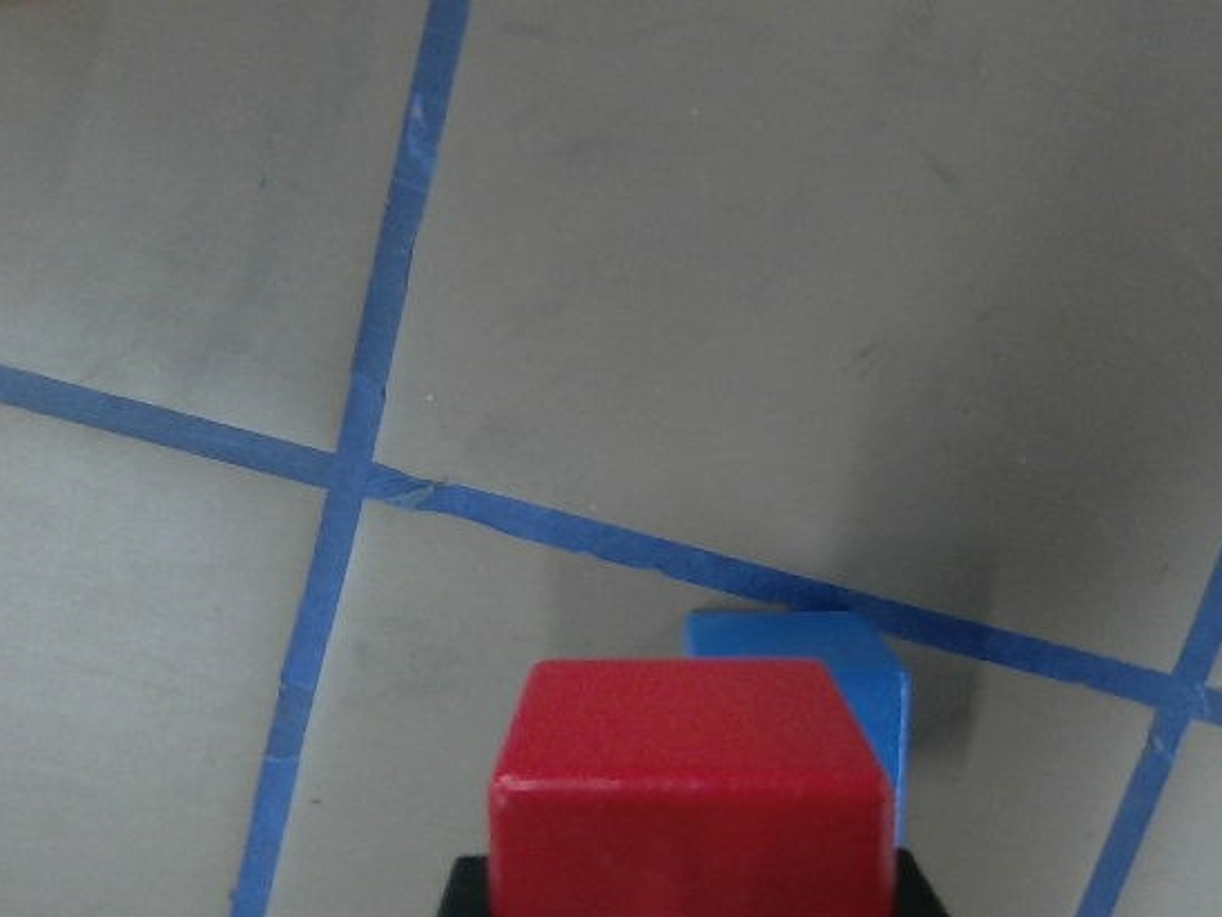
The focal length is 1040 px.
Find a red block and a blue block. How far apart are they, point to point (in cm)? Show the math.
Red block: at (694, 813), depth ≈ 12.9 cm
Blue block: at (868, 670), depth ≈ 23.9 cm
Offset across the image ≈ 5.0 cm
Depth offset = 23.9 − 12.9 = 11.0 cm
Straight-line distance = √(offset across the image² + depth offset²) = √(5.0² + 11.0²) = 12.1 cm
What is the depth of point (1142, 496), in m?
0.278
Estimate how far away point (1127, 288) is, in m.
0.268
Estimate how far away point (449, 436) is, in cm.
27.8
